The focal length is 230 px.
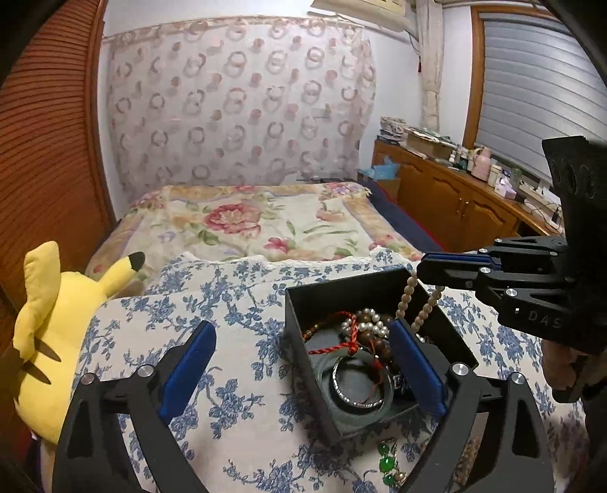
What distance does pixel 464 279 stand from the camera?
0.382 ft

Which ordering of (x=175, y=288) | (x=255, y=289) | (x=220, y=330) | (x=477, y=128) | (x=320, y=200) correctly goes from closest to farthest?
(x=220, y=330), (x=255, y=289), (x=175, y=288), (x=320, y=200), (x=477, y=128)

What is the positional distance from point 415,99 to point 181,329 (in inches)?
97.89

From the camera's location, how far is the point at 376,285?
0.221m

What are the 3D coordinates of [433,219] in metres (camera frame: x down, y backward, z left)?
(-0.276, -1.474, -0.933)

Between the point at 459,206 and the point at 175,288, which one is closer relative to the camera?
the point at 175,288

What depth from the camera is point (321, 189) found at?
1.296 m

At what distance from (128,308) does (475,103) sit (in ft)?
7.487

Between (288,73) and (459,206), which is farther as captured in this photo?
(288,73)

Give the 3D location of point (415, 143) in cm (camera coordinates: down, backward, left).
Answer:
(-90.0, -152.0, -88.1)

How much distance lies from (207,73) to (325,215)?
149.5cm

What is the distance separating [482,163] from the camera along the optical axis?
1.152 meters

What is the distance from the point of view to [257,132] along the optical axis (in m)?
1.683

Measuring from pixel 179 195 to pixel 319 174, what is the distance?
1.329 meters

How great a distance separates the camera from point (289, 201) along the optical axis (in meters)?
1.145

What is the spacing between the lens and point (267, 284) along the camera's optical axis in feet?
0.904

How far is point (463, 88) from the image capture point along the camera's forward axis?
3.938 feet

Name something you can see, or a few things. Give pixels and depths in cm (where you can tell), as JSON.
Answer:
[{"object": "black box", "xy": [448, 334], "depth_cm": 16.9}, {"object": "bead necklace", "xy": [408, 300]}]
